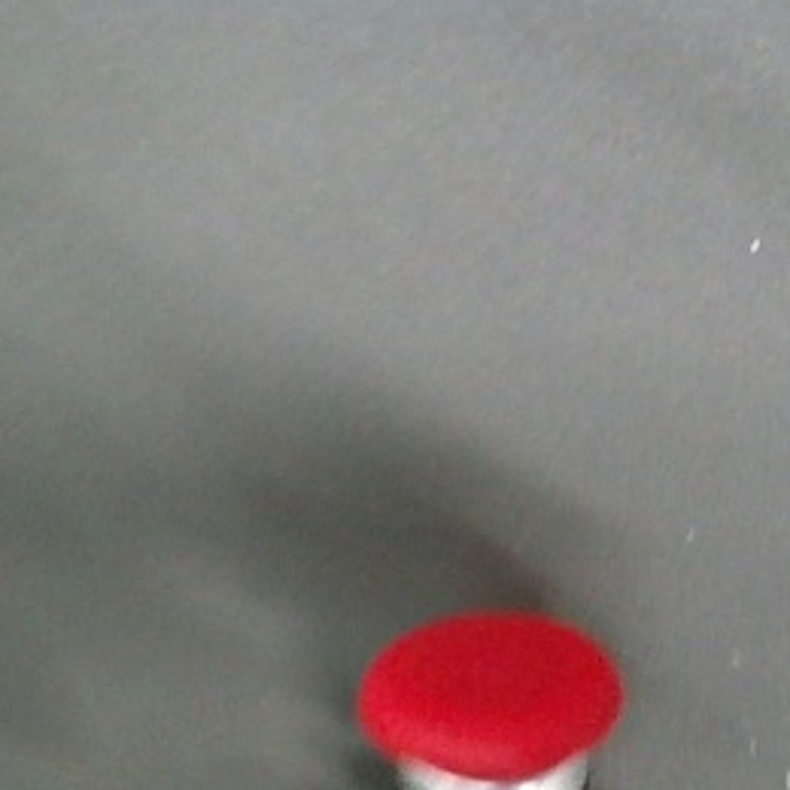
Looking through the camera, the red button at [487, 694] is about 0.171 m away.
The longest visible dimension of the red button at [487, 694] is 0.039 m.
